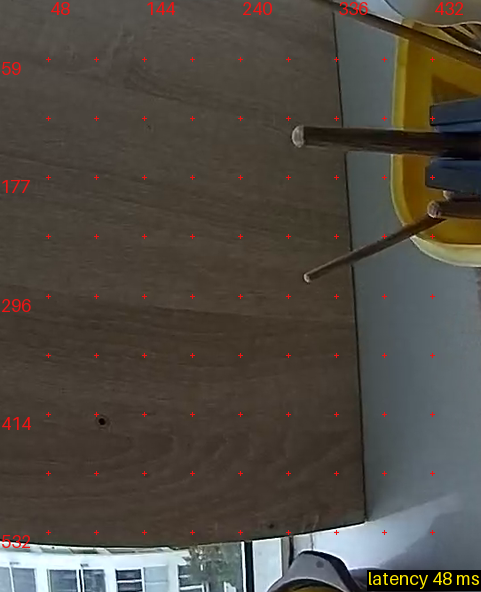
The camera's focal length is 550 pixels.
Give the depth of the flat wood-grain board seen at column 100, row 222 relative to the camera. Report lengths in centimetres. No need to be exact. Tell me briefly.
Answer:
Approximately 38 centimetres.
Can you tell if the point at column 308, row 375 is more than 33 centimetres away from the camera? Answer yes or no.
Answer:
Yes
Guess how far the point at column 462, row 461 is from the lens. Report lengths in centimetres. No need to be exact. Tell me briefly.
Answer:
35 centimetres or so.
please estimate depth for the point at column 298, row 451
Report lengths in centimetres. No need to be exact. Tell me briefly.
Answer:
41 centimetres.
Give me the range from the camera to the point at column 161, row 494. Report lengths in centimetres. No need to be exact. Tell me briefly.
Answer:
36 centimetres, roughly.
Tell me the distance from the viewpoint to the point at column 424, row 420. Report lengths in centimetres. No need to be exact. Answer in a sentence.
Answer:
It's 38 centimetres away.
